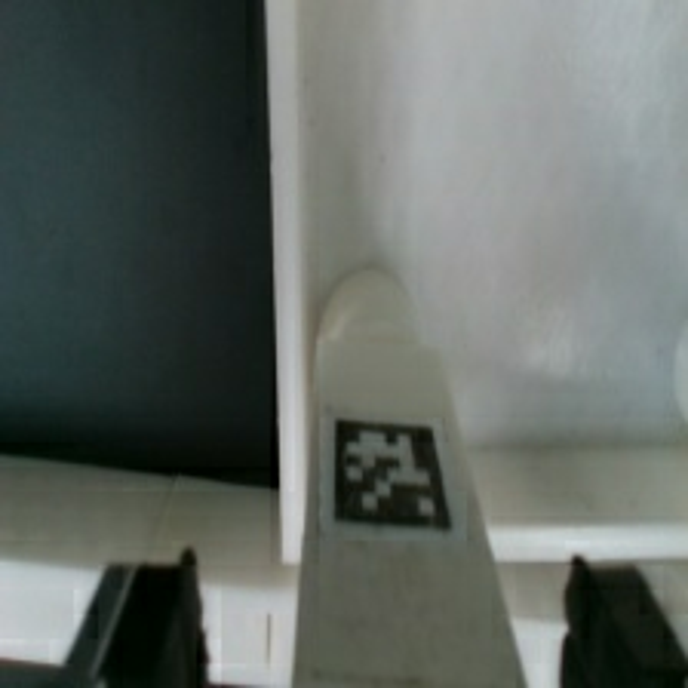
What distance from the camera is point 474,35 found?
13.1 centimetres

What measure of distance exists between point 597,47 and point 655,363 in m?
0.062

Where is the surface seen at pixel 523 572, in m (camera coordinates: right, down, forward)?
(0.055, 0.041, 0.152)

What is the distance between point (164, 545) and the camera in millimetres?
146

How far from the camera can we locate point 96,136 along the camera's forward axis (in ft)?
0.449

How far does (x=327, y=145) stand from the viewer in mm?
136

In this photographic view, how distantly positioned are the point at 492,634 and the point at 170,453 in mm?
119

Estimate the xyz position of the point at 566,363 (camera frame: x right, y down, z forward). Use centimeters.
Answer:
(6.9, 0.5, 15.4)

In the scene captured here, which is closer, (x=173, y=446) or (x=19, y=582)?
(x=19, y=582)

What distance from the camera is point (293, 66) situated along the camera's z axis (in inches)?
4.32

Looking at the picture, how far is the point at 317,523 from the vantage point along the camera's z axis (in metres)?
0.083

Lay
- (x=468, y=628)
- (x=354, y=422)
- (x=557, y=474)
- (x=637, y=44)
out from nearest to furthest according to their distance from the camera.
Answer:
(x=468, y=628) < (x=354, y=422) < (x=637, y=44) < (x=557, y=474)

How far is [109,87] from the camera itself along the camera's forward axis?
0.440 ft

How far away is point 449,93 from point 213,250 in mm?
73

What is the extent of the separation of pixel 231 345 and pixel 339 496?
75mm

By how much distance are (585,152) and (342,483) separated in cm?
9.6

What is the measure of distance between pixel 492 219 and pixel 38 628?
0.146 m

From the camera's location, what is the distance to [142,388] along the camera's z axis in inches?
6.08

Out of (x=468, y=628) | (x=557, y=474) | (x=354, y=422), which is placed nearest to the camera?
(x=468, y=628)

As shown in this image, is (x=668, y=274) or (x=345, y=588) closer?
(x=345, y=588)

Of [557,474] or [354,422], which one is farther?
[557,474]

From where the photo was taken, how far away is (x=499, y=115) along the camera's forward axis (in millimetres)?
136

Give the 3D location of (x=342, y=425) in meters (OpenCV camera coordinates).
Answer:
(-0.001, 0.010, 0.100)
